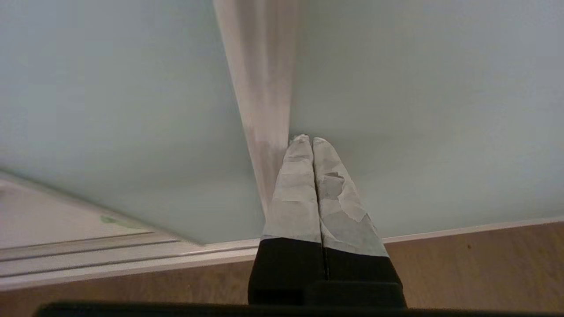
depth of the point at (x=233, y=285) That's 809 mm.
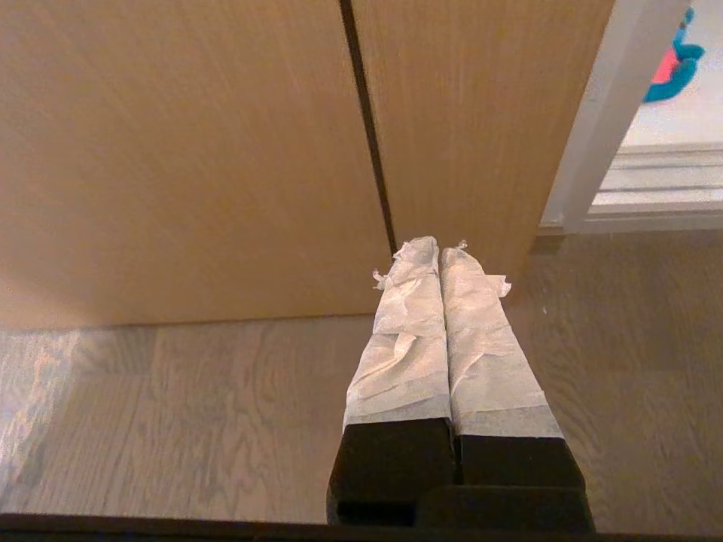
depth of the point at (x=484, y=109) That's 355 mm.
